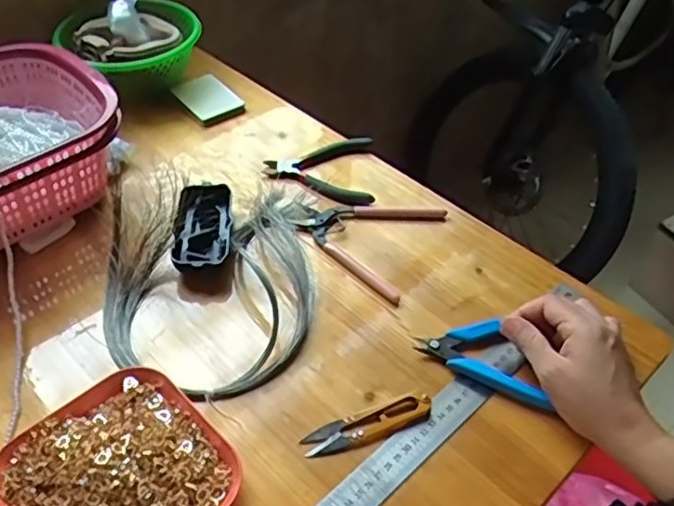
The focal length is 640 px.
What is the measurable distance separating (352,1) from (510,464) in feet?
3.688

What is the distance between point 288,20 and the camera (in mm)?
1225

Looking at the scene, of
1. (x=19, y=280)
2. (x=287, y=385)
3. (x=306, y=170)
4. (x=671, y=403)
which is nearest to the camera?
(x=287, y=385)

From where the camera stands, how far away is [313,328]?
1.824ft

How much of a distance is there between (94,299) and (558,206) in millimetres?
1010

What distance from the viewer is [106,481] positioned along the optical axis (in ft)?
1.400

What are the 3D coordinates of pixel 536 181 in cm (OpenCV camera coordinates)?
(42.3, -15.1, 139.4)

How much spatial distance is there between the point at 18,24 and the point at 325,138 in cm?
42.8

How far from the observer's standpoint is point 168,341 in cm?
53.4

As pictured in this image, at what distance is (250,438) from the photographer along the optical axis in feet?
1.561

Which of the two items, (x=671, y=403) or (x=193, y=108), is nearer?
(x=193, y=108)

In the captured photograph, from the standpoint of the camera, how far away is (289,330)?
1.775ft

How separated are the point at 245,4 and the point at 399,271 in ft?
2.530

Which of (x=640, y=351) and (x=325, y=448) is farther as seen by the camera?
(x=640, y=351)

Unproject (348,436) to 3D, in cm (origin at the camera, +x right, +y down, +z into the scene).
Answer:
(0.8, 13.6, 47.7)

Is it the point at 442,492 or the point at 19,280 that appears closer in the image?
the point at 442,492

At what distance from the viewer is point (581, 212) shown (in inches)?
50.66

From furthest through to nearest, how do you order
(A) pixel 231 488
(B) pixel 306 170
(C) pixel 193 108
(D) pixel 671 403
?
1. (D) pixel 671 403
2. (C) pixel 193 108
3. (B) pixel 306 170
4. (A) pixel 231 488

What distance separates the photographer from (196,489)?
43.0 cm

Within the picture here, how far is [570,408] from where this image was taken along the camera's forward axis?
469 millimetres

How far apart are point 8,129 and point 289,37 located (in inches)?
29.79

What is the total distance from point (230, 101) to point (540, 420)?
0.512m

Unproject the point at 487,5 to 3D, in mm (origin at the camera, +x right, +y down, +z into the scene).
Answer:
(315, -520, 1372)
